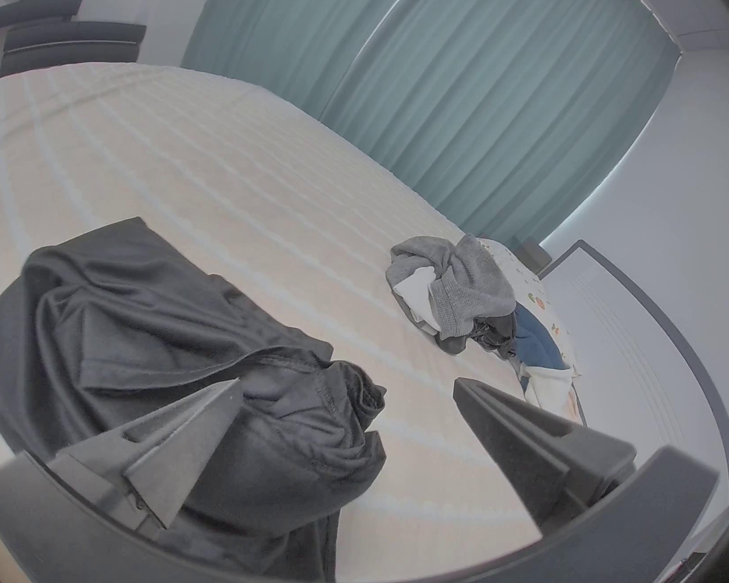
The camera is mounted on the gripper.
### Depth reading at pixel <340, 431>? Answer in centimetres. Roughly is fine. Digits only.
16

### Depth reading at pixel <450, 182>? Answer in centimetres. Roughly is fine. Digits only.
133

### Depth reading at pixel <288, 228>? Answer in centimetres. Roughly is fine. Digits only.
32

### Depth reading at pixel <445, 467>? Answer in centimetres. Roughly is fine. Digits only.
22

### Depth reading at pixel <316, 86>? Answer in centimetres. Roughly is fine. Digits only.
114

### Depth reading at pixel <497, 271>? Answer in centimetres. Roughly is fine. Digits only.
39

